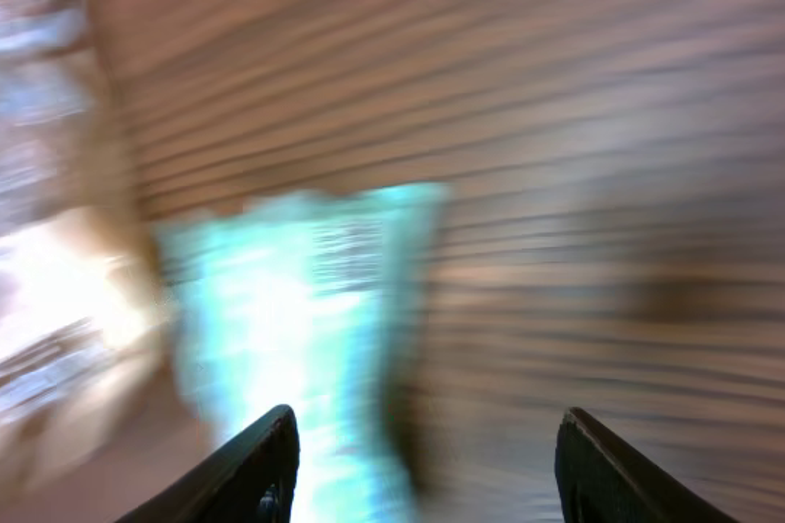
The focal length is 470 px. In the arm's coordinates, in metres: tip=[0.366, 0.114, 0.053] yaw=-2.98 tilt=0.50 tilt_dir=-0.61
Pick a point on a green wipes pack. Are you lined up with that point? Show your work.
Green wipes pack: pixel (294, 273)
Going straight down, the gripper lands at: (495, 351)
Error right in the image ≈ -0.066 m
Error up in the image ≈ 0.024 m
Image right, in the arm's axes = (cos(yaw), sin(yaw)) = (cos(-2.98), sin(-2.98)) = (-0.987, -0.161)
Image up, in the arm's axes = (-sin(yaw), cos(yaw)) = (0.161, -0.987)
Move = error right · image right + error up · image up = -0.066 · (-0.987, -0.161) + 0.024 · (0.161, -0.987) = (0.069, -0.013) m
Goal = tip + move = (0.366, 0.114) + (0.069, -0.013) = (0.435, 0.101) m
Distance to move = √(0.069² + (-0.013)²) = 0.070 m
Lined up (within 0.02 m)? 0.070 ≥ 0.02, so no
